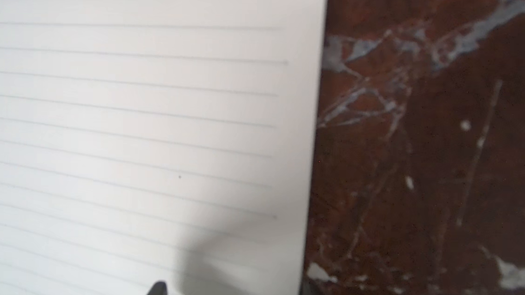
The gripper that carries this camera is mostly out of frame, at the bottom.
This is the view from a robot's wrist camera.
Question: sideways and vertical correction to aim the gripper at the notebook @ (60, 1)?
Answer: You'd go 5.5 centimeters to the left and 7.4 centimeters up.

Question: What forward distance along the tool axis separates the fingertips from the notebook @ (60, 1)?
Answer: Roughly 4.0 centimeters ahead of the tips.

